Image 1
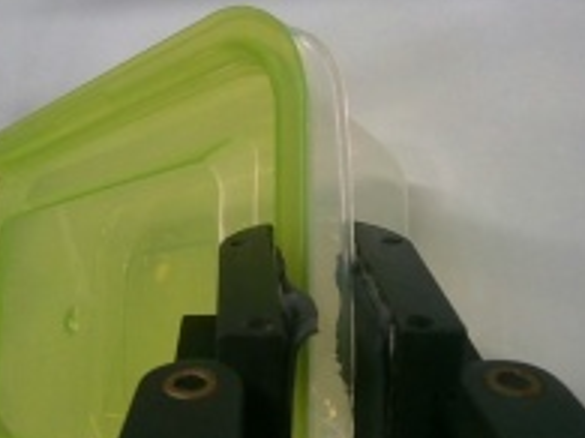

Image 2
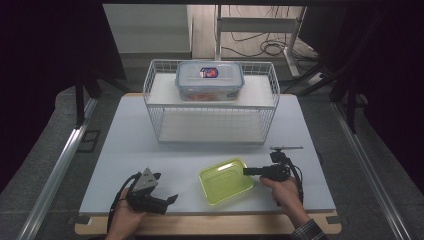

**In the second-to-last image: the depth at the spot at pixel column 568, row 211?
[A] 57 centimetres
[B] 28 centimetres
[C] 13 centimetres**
[C] 13 centimetres

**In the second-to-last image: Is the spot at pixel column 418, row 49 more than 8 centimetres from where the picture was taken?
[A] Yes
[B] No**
[A] Yes

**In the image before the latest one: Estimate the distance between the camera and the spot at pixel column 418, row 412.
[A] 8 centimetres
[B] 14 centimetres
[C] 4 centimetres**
[A] 8 centimetres

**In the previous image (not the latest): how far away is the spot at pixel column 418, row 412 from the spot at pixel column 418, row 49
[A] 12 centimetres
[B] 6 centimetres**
[A] 12 centimetres

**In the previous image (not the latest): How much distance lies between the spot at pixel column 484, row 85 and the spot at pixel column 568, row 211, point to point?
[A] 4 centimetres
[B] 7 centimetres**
[A] 4 centimetres

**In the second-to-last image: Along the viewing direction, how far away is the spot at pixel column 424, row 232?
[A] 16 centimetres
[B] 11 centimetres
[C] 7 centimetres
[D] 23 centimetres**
[A] 16 centimetres

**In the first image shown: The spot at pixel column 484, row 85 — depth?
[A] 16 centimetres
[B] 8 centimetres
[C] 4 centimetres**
[A] 16 centimetres

